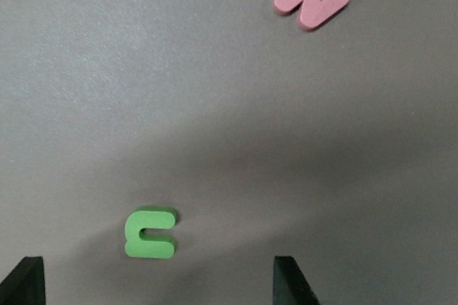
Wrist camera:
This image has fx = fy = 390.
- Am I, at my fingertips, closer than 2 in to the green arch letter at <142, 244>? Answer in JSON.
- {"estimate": true}
